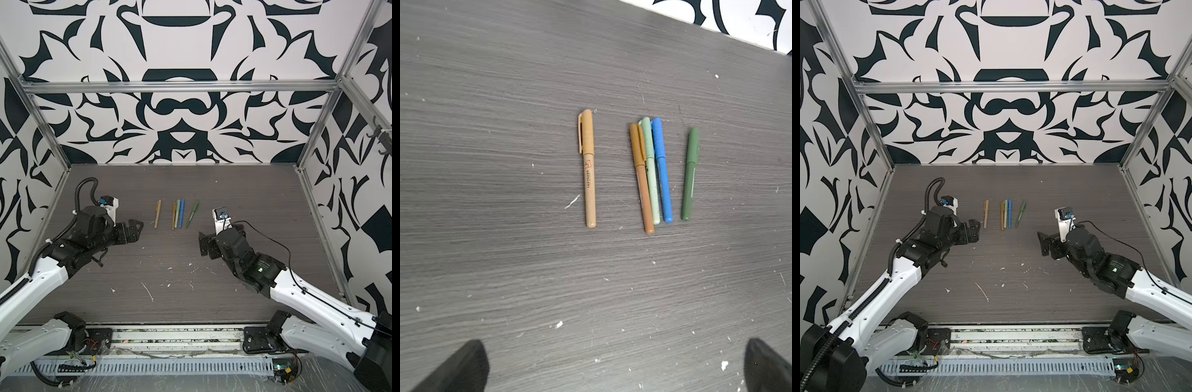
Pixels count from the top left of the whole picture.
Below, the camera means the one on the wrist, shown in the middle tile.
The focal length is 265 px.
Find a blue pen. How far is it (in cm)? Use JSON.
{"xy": [662, 171], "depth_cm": 34.3}
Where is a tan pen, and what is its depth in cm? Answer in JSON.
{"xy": [587, 171], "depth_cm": 30.1}
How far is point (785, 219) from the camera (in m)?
0.417
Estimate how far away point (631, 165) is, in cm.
34.0
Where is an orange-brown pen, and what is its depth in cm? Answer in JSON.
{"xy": [642, 183], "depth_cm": 32.6}
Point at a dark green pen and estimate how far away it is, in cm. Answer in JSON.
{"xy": [690, 175], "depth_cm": 35.9}
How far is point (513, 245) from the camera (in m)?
0.257
